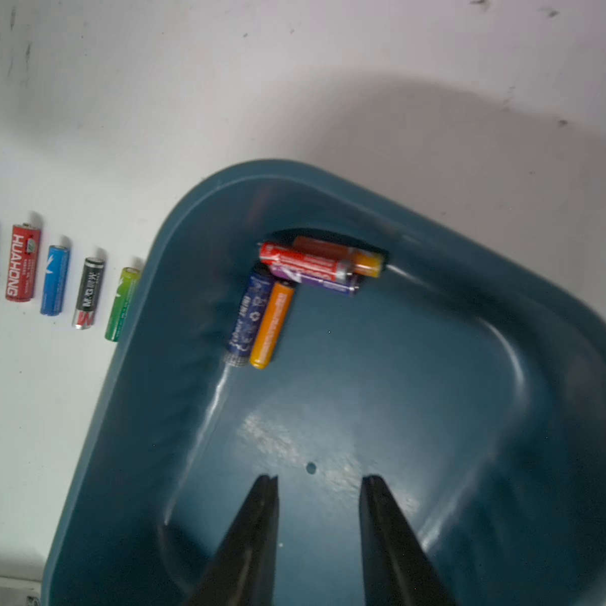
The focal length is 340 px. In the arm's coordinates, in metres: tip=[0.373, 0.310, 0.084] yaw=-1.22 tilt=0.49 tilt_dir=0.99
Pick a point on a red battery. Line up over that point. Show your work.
Red battery: pixel (24, 243)
Going straight down, the gripper lands at: (358, 401)
Offset right in the image ≈ -0.212 m
Offset up in the image ≈ 0.075 m
Image right, in the arm's axes = (cos(yaw), sin(yaw)) = (cos(-1.22), sin(-1.22)) = (0.344, -0.939)
Image up, in the arm's axes = (-sin(yaw), cos(yaw)) = (0.939, 0.344)
Move = offset right * image right + offset up * image up = -0.212 * (0.344, -0.939) + 0.075 * (0.939, 0.344) = (-0.003, 0.225) m
Goal = tip + move = (0.373, 0.310) + (-0.003, 0.225) = (0.370, 0.535) m
Length of the move = sqrt((-0.003)^2 + 0.225^2) = 0.225 m
Lined up to begin with (within 0.02 m)? 0.225 >= 0.02, so no
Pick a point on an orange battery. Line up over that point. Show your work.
Orange battery: pixel (281, 297)
Going straight down, the gripper lands at: (358, 401)
Offset right in the image ≈ -0.037 m
Offset up in the image ≈ 0.047 m
Image right, in the arm's axes = (cos(yaw), sin(yaw)) = (cos(-1.22), sin(-1.22)) = (0.344, -0.939)
Image up, in the arm's axes = (-sin(yaw), cos(yaw)) = (0.939, 0.344)
Move = offset right * image right + offset up * image up = -0.037 * (0.344, -0.939) + 0.047 * (0.939, 0.344) = (0.031, 0.051) m
Goal = tip + move = (0.373, 0.310) + (0.031, 0.051) = (0.404, 0.361) m
Length of the move = sqrt(0.031^2 + 0.051^2) = 0.060 m
Lined up to begin with (within 0.02 m)? 0.060 >= 0.02, so no
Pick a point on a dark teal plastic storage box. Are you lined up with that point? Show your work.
Dark teal plastic storage box: pixel (459, 384)
Going straight down, the gripper lands at: (358, 401)
Offset right in the image ≈ 0.045 m
Offset up in the image ≈ 0.012 m
Image right, in the arm's axes = (cos(yaw), sin(yaw)) = (cos(-1.22), sin(-1.22)) = (0.344, -0.939)
Image up, in the arm's axes = (-sin(yaw), cos(yaw)) = (0.939, 0.344)
Move = offset right * image right + offset up * image up = 0.045 * (0.344, -0.939) + 0.012 * (0.939, 0.344) = (0.027, -0.038) m
Goal = tip + move = (0.373, 0.310) + (0.027, -0.038) = (0.400, 0.272) m
Length of the move = sqrt(0.027^2 + (-0.038)^2) = 0.047 m
Lined up (within 0.02 m)? 0.047 >= 0.02, so no
